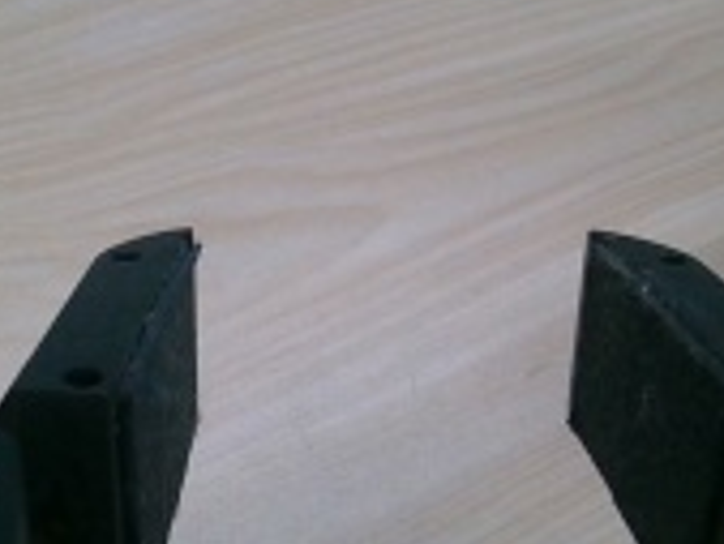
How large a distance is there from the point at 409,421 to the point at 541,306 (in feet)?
0.170

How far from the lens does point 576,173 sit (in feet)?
0.895

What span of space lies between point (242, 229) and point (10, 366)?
0.067m

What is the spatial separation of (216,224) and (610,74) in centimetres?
14.9

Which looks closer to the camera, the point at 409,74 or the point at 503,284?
the point at 503,284

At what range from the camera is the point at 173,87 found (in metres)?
0.268

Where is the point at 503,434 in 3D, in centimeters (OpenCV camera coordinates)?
(3.2, 3.7, 20.9)

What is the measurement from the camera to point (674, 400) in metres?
0.089

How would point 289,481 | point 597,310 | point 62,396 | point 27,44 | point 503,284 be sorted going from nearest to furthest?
point 62,396 → point 597,310 → point 289,481 → point 503,284 → point 27,44

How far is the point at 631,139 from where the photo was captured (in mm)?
288

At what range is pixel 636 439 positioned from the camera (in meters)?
0.098

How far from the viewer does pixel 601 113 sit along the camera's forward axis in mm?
294

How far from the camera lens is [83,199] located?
233 mm

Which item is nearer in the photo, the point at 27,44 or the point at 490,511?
the point at 490,511

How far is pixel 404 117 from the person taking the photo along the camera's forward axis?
0.905 ft

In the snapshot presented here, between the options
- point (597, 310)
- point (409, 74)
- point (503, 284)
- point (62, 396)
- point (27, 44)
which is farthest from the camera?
point (409, 74)

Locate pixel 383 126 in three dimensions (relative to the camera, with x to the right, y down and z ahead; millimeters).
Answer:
(6, -42, 272)

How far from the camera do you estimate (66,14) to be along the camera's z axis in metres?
0.281

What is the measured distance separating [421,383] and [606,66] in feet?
0.491

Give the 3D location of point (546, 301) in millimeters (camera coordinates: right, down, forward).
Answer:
(47, 8, 238)

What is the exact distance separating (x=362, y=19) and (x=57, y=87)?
0.101 metres

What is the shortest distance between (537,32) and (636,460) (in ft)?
0.799

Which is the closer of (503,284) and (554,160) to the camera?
(503,284)
